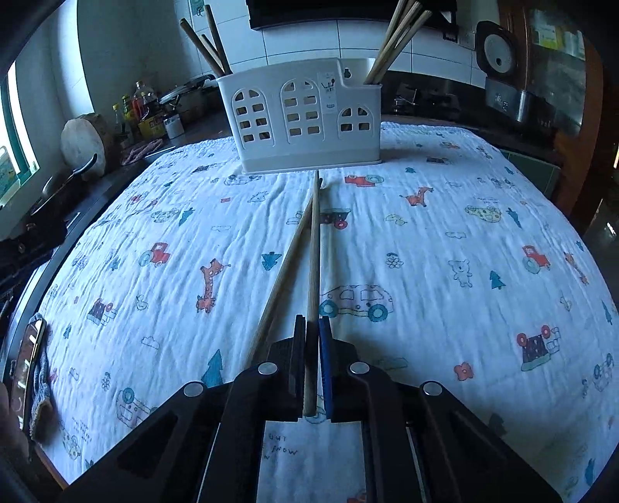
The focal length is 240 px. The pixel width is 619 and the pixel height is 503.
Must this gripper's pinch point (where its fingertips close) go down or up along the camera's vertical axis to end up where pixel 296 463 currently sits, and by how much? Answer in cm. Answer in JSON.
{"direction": "down", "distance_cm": 6.5}

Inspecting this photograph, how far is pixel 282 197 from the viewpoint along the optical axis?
0.248 metres

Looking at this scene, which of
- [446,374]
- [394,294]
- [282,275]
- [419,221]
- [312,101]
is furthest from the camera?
[312,101]

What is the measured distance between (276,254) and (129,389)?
0.161 metres

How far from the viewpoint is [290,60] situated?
2.568 ft

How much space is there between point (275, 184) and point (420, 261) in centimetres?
18.8

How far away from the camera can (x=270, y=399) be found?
0.068m

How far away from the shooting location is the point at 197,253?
0.206 m

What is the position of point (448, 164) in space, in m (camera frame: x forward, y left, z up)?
(0.281, -0.202, 0.143)

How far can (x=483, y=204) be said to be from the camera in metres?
0.210

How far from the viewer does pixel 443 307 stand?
0.140 metres

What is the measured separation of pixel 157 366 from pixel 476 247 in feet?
0.890

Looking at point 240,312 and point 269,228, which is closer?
point 240,312

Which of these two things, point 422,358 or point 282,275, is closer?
point 422,358

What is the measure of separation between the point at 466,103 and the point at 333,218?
3.966 ft

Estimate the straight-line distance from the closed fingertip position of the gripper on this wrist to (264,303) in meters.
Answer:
0.045

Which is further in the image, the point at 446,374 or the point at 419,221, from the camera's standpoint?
the point at 419,221

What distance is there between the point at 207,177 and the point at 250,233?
0.184 metres

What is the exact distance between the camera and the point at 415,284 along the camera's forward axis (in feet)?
0.509

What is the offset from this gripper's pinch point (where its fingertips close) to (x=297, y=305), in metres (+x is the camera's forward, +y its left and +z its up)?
(0.027, 0.009, 0.009)

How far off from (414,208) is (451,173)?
121 millimetres

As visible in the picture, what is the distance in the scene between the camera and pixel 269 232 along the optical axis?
21.1 centimetres

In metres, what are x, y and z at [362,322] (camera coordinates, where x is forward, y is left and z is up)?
(0.142, -0.033, -0.037)

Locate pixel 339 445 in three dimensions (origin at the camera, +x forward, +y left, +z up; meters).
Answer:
(0.094, -0.016, -0.093)

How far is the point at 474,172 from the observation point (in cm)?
26.5

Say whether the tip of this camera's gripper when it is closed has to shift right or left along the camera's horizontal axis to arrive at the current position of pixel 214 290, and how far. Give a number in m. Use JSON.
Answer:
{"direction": "left", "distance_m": 0.073}

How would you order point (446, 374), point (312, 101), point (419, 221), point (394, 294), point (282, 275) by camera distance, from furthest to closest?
1. point (312, 101)
2. point (419, 221)
3. point (282, 275)
4. point (394, 294)
5. point (446, 374)
